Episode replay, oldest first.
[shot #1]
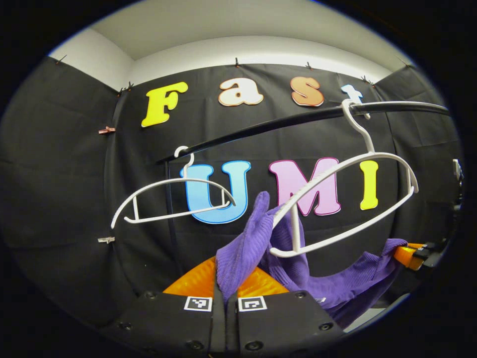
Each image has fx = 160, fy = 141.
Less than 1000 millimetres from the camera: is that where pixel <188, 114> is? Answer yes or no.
yes
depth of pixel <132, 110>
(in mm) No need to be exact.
761 millimetres
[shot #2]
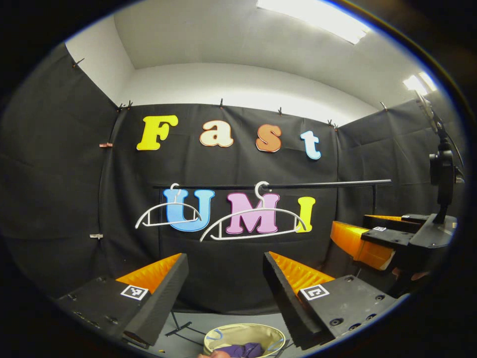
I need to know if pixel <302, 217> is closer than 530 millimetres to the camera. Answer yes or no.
no
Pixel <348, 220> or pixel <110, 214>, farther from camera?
pixel <348, 220>
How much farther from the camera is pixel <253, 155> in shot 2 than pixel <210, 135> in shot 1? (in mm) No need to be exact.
388 millimetres
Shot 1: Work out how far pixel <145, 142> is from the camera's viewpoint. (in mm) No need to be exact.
747 millimetres
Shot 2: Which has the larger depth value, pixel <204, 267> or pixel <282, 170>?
pixel <282, 170>
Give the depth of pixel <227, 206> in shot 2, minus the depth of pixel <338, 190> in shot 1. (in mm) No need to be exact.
345 millimetres
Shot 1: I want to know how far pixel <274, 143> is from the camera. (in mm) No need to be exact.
722 millimetres
